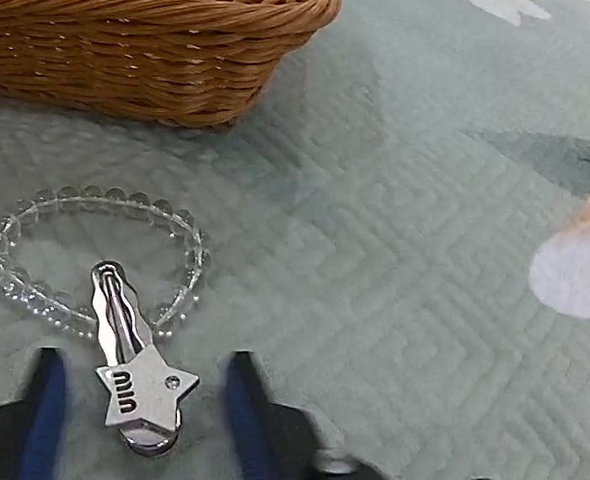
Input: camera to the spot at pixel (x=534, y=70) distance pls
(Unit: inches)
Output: It's 12.7 inches away.
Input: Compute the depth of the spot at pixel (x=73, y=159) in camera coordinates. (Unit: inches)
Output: Roughly 6.4 inches from the viewpoint.
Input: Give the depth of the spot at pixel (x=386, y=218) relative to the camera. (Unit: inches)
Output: 7.1 inches from the camera.
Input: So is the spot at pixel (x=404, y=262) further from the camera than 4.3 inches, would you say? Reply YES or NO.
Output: YES
